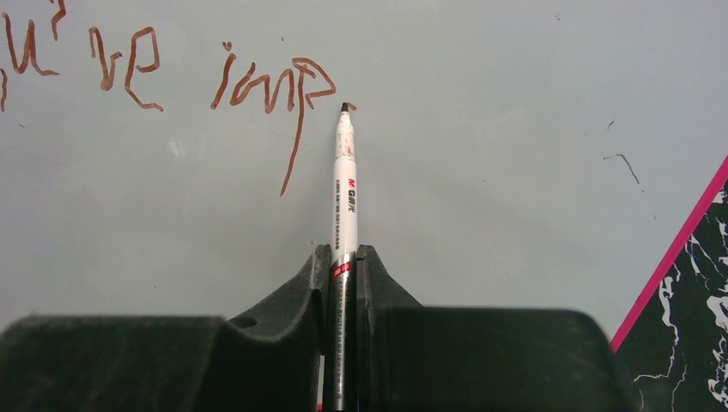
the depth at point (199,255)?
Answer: Estimated at 21.6cm.
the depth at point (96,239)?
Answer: Estimated at 21.8cm.
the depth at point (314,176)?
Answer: Estimated at 19.1cm.
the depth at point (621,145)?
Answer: Estimated at 17.1cm.
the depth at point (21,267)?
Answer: Estimated at 23.2cm.
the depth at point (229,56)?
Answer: Estimated at 17.1cm.
